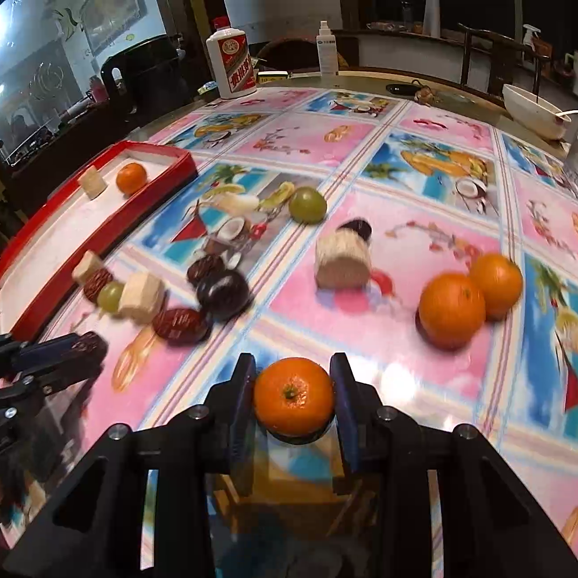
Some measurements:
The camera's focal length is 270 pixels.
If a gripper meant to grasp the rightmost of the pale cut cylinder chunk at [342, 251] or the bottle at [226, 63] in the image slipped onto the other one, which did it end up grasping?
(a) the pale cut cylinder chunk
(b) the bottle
b
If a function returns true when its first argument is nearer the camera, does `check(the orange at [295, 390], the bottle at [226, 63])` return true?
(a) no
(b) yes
b
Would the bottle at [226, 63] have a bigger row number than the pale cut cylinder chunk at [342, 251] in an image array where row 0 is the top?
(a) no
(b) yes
a
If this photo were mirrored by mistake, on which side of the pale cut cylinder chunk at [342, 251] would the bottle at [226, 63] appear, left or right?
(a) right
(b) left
a
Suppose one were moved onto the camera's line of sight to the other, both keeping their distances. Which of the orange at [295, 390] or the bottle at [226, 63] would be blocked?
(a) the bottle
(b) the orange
a
